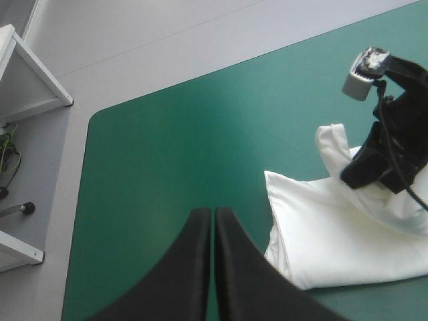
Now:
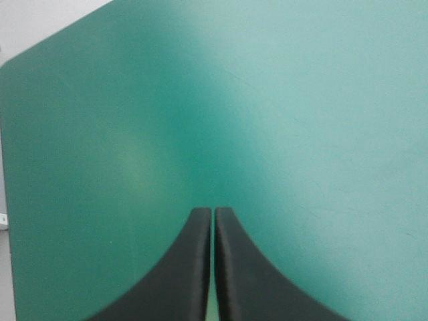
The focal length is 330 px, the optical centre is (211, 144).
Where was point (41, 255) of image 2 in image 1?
[95, 274]
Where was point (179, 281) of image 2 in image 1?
on the gripper
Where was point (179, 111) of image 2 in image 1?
[236, 167]
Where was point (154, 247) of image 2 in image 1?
hidden
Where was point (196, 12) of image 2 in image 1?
[261, 91]
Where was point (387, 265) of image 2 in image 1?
out of view
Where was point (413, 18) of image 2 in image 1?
out of view
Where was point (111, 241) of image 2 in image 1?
hidden
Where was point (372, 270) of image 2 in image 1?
out of view
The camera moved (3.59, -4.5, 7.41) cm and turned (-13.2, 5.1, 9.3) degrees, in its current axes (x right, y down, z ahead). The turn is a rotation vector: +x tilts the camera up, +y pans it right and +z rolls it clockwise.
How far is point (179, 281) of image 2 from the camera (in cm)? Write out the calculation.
Same point in image 1: it moves with the camera, so can't triangulate
Depth by eye ≈ 7.2 cm
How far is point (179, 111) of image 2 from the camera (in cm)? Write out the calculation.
Same point in image 1: (236, 167)
Lens distortion: small
Corrected for the turn = (236, 167) rotated by (13.2, -5.1, -9.3) degrees = (204, 89)
Shift in x = 204 − 179 = 25 px
Pixels from centre = 204 − 211 = -7 px
Depth = (focal length × move right − pixels from centre × move ahead) / shift = (330 × 3.59 − (-7) × 7.41) / 25 = (1184.7 − (-51.87)) / 25 = 1236.57 / 25 = 49.5 cm
